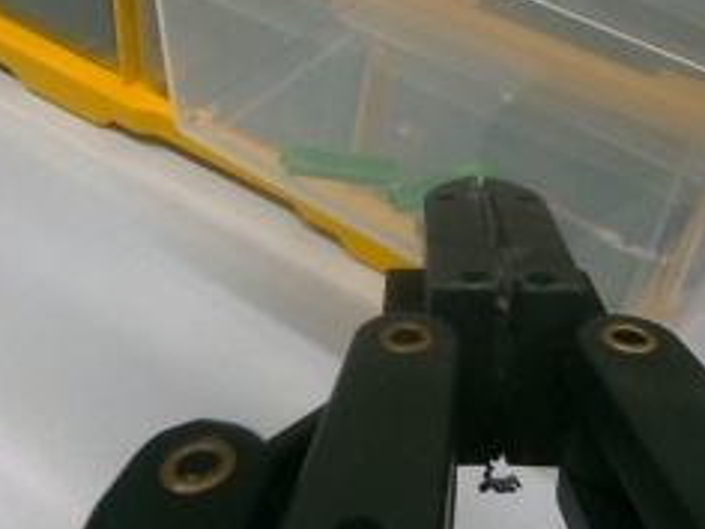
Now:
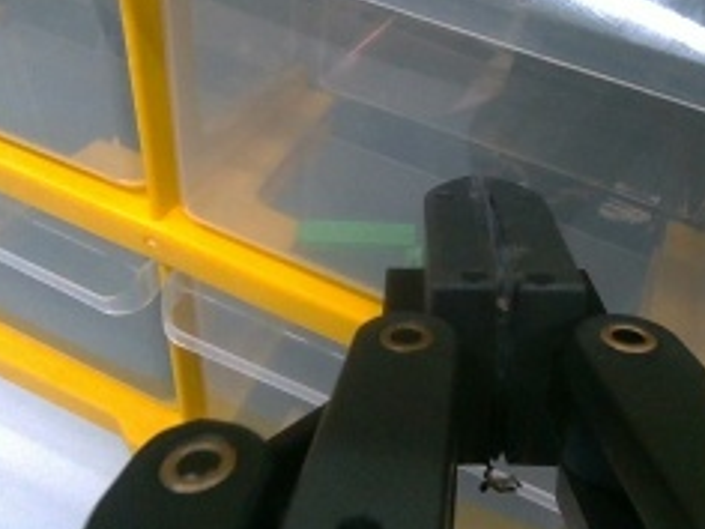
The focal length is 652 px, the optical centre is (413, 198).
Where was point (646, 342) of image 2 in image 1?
on the gripper
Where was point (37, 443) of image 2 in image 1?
[225, 205]
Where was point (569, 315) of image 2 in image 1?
on the gripper
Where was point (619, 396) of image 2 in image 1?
on the gripper
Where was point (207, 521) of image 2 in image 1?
on the gripper
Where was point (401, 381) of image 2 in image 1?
on the gripper
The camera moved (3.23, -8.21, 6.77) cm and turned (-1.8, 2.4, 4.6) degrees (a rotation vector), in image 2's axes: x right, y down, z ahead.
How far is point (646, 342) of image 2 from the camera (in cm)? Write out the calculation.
Same point in image 1: it moves with the camera, so can't triangulate
Depth ≈ 7.2 cm
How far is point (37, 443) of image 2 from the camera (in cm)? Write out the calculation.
Same point in image 1: (225, 205)
Lens distortion: small
With the camera's turn undone = (225, 205) rotated by (1.8, -2.4, -4.6) degrees = (195, 201)
Shift in y = 201 − 443 = -242 px
Pixels from centre = 201 − 198 = 3 px
Depth = (focal length × move down − pixels from centre × move ahead) / shift = (652 × (-8.21) − 3 × 6.77) / (-242) = (-5352.92 − 20.31) / (-242) = -5373.23 / (-242) = 22.2 cm
